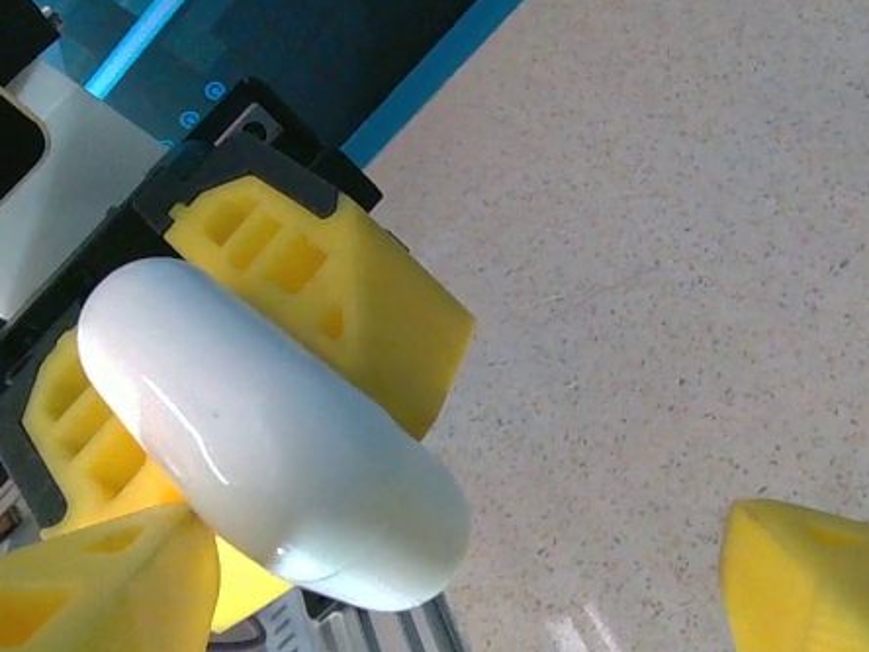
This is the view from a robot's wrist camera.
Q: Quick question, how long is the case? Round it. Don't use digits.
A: six centimetres
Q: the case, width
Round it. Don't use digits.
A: two centimetres
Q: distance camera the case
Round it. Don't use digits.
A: eight centimetres
